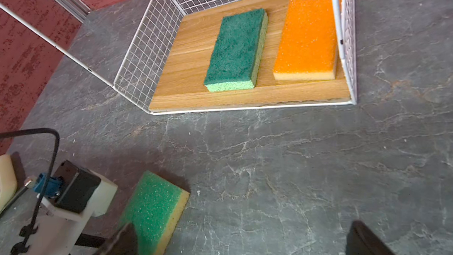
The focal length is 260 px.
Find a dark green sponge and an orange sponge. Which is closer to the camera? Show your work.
Dark green sponge: at (240, 40), depth ~ 35.8 cm
Orange sponge: at (307, 51), depth ~ 29.6 cm
Depths: 29.6 < 35.8
Closer: orange sponge
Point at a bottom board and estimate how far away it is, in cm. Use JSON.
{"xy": [181, 93], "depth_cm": 38.8}
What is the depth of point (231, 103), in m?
0.335
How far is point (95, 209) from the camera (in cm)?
23.8
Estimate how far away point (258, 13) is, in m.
0.370
